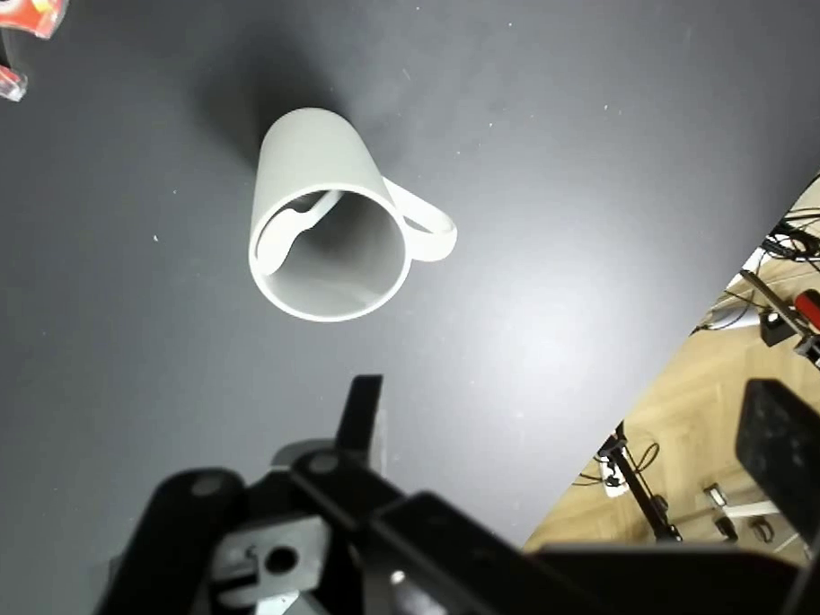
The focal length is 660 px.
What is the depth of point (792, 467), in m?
0.136
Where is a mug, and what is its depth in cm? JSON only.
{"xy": [336, 248], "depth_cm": 42.5}
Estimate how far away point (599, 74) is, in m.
0.450
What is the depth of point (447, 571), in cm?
8.3
